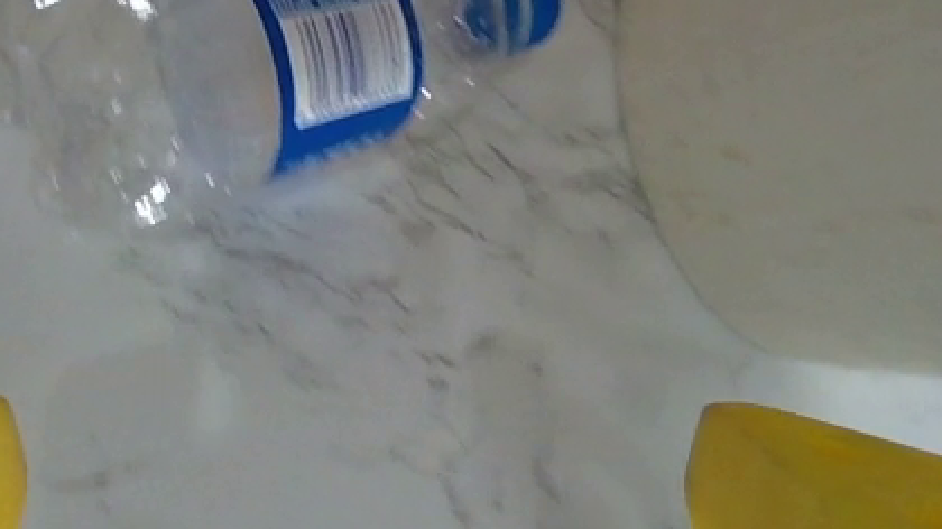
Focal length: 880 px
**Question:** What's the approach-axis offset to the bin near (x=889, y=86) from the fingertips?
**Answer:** 15.3 cm

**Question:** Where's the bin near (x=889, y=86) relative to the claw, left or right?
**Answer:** Right

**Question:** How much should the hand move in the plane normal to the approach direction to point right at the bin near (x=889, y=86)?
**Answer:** 14.5 cm right; 2.4 cm down

